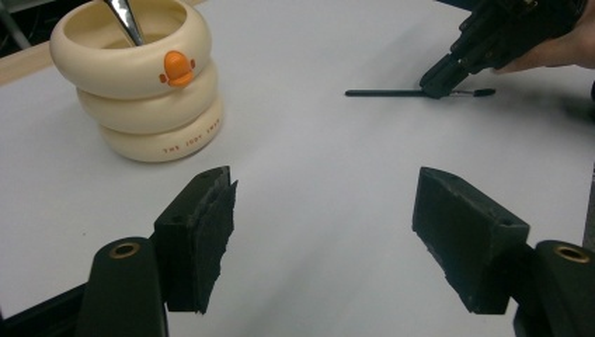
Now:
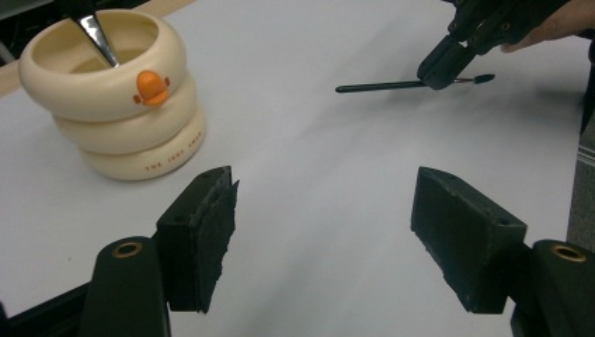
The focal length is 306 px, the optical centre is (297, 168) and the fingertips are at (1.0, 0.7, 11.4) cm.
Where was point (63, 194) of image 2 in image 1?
[81, 172]
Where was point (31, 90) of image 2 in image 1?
[60, 63]
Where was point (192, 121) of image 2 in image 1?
[212, 108]
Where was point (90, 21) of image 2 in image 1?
[121, 2]
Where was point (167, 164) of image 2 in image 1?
[185, 148]
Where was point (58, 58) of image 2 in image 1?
[87, 37]
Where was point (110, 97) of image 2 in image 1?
[136, 74]
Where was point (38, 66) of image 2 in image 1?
[69, 40]
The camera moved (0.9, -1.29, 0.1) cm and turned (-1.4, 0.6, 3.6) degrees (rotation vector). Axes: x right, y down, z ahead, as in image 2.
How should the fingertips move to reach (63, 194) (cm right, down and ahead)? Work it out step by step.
Same point in image 1: (81, 172)
Lens distortion: small
Without the rotation = (81, 172) rotated by (1.4, -0.6, -3.6) degrees = (77, 178)
Disparity in y = 178 - 194 = -16 px
Pixels from centre = 178 - 168 = 10 px
Depth = (focal length * move down - pixels from centre * move ahead) / disparity = (306 * (-1.29) - 10 * 0.1) / (-16) = (-394.74 - 1) / (-16) = -395.74 / (-16) = 24.7 cm
Right of the camera ≈ -19.1 cm
Down from the camera ≈ 2.1 cm
Offset = (right, down, depth) - fingertips = (-19.1, 2.1, 24.7) - (1.0, 0.7, 11.4) = (-20.1, 1.4, 13.3) cm
Between the fingers? no
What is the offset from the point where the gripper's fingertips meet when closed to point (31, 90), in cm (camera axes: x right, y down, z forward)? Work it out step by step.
Same point in image 1: (60, 63)
Lens distortion: small
Without the rotation = (60, 63) rotated by (1.4, -0.6, -3.6) degrees = (46, 69)
Disparity in y = 69 - 90 = -21 px
Pixels from centre = 69 - 168 = -99 px
Depth = (focal length * move down - pixels from centre * move ahead) / disparity = (306 * (-1.29) - (-99) * 0.1) / (-21) = (-394.74 - (-9.9)) / (-21) = -384.84 / (-21) = 18.3 cm
Right of the camera ≈ -16.1 cm
Down from the camera ≈ -4.7 cm
Offset = (right, down, depth) - fingertips = (-16.1, -4.7, 18.3) - (1.0, 0.7, 11.4) = (-17.1, -5.4, 6.9) cm
Between the fingers? no
